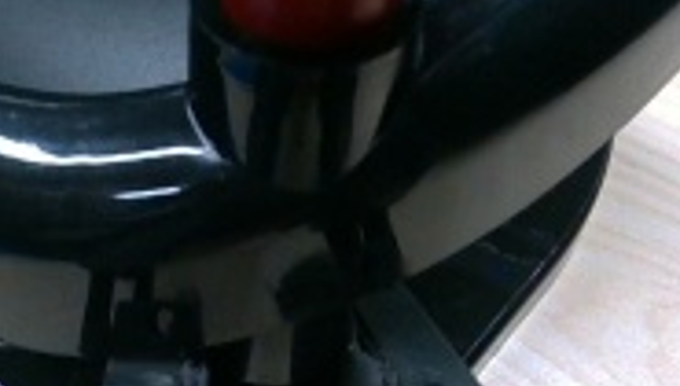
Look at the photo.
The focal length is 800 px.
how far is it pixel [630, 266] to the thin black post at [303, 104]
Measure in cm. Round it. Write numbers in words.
sixteen centimetres
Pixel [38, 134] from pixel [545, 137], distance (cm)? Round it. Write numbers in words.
four centimetres
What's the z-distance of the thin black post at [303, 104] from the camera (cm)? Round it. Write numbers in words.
six centimetres
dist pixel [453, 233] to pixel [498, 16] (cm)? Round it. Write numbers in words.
two centimetres
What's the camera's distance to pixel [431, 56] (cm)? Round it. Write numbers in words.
seven centimetres
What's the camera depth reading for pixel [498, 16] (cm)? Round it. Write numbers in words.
seven centimetres
